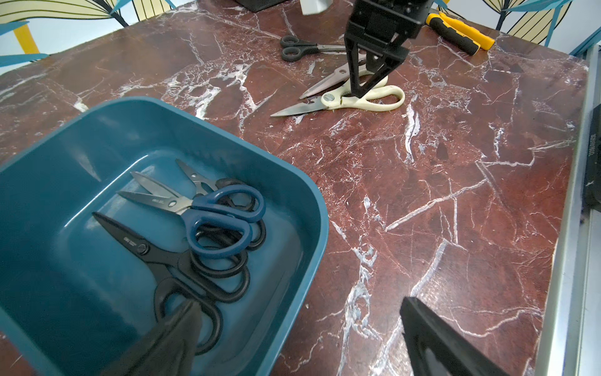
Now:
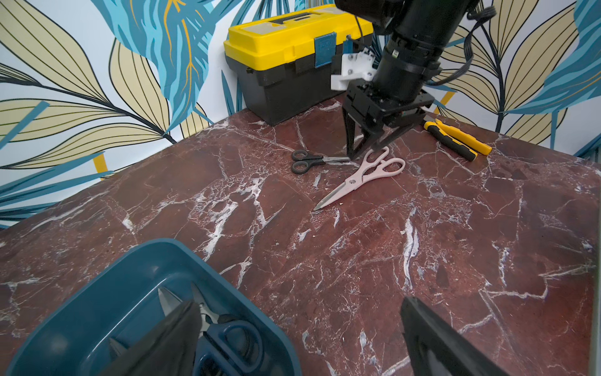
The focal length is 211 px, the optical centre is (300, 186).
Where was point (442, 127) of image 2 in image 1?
[445, 20]
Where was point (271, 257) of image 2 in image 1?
[265, 138]
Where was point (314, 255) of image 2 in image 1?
[312, 135]
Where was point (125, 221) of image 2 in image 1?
[77, 105]
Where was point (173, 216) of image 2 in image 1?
hidden
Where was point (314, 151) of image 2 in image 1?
[306, 40]
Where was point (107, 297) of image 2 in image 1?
[70, 164]
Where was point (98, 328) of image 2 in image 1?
[65, 200]
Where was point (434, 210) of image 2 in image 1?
[435, 96]
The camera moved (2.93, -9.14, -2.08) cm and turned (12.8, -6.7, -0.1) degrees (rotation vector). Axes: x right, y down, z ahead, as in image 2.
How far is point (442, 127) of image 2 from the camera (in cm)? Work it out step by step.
In image 1: (445, 20)
Lens distortion: small, but non-square pixels can throw off triangulation
Estimated depth ≈ 45.7 cm
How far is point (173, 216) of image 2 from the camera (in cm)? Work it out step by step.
In image 1: hidden, so can't triangulate
Estimated depth ≈ 36.3 cm
